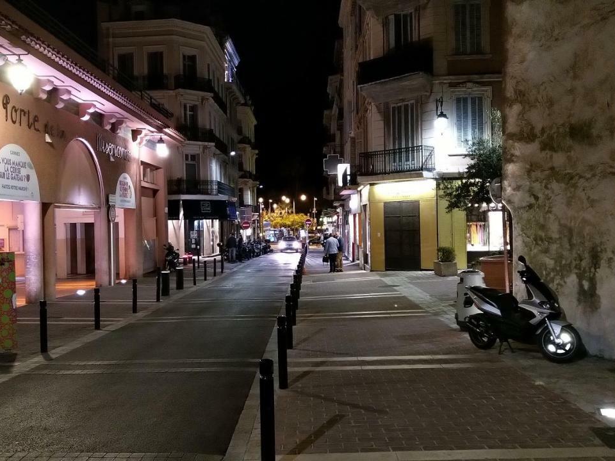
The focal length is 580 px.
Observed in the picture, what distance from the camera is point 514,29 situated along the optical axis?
9152mm

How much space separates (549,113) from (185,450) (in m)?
6.98

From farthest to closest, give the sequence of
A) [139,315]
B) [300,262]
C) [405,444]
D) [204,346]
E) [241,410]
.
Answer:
[300,262], [139,315], [204,346], [241,410], [405,444]

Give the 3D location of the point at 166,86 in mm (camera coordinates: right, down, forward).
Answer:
(-10183, -10407, 41457)

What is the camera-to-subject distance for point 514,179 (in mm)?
9278

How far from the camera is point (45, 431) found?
5767mm

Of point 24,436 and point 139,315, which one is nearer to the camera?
point 24,436

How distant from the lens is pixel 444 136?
2390 cm

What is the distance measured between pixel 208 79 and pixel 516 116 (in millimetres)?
37330

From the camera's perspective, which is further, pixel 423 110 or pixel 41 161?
pixel 423 110

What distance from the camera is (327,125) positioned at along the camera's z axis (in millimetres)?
69262

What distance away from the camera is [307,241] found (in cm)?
4309

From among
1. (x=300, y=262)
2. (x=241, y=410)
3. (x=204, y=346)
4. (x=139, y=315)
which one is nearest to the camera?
(x=241, y=410)

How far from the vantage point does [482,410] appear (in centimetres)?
613

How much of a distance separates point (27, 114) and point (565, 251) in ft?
44.1

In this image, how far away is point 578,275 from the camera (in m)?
8.35

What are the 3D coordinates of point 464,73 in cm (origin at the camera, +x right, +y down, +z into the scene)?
(622, -624, 2336)

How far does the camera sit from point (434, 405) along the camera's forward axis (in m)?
6.33

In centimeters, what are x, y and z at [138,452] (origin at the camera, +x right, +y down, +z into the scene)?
(-153, 201, 519)

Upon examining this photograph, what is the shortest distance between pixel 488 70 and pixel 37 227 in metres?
17.6

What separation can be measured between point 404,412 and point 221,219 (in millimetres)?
43291

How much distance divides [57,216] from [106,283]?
4.79m

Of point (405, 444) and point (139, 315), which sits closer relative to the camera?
point (405, 444)
